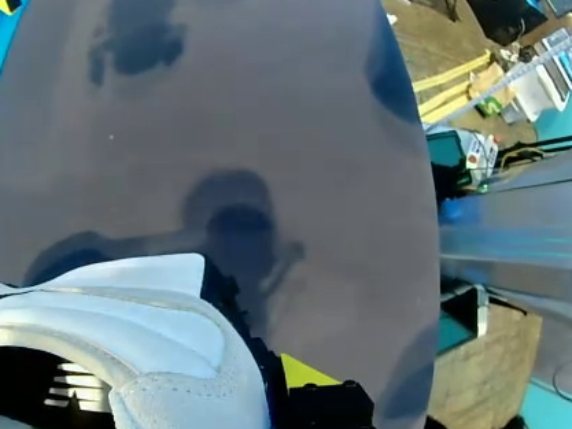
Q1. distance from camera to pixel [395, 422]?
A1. 32.6 cm

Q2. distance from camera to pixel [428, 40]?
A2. 135.3 cm

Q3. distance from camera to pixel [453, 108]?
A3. 131.9 cm

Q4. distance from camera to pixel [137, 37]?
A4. 30.5 cm

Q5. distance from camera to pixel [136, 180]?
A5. 29.3 cm

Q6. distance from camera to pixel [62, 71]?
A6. 28.2 cm

